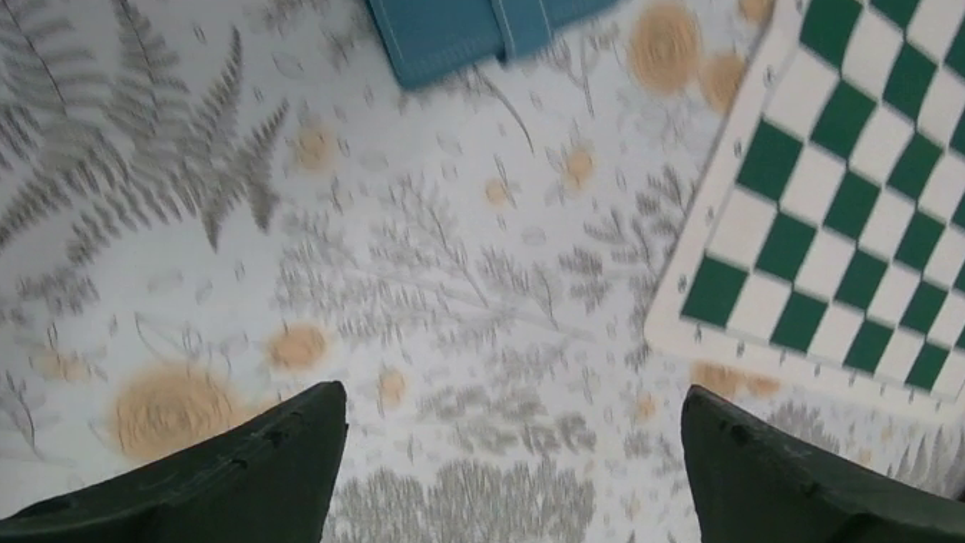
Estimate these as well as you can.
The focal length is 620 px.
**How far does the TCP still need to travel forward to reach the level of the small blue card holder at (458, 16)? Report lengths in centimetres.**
14.7 cm

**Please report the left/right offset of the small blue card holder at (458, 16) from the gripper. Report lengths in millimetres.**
Left by 20 mm

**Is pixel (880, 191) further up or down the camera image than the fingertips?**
Up

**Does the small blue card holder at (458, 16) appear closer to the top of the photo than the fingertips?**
Yes

